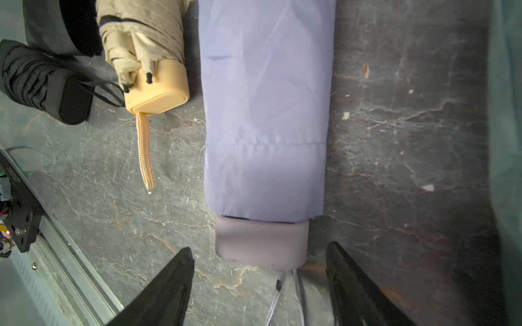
Viewed through the wrist-mounted camera, the lilac umbrella at (x=261, y=239) is displaced vertically from the gripper's boresight by 0.6 cm up.
Along where the gripper points, the separation between its tips and the lilac umbrella at (x=261, y=239) is 0.9 cm.
